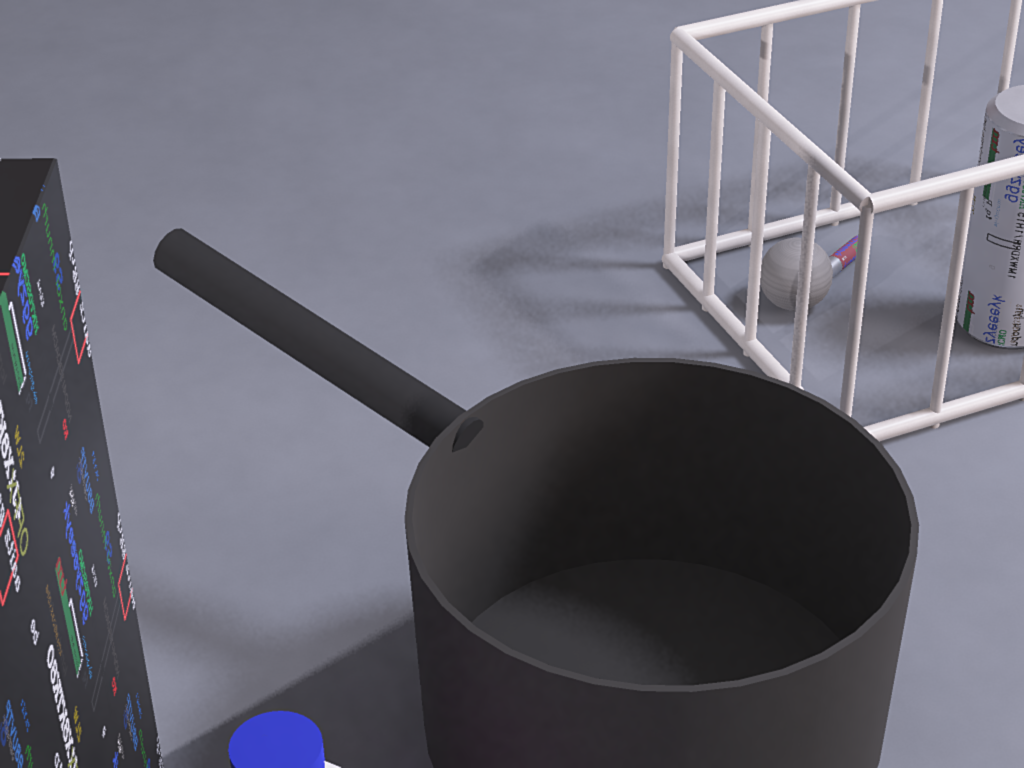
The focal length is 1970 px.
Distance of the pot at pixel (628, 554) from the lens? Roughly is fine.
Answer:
909 millimeters.
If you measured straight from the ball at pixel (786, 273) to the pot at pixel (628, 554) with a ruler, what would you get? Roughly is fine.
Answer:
220 millimeters.
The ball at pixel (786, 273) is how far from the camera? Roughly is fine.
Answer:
1053 millimeters.
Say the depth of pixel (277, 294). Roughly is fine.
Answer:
859 millimeters.
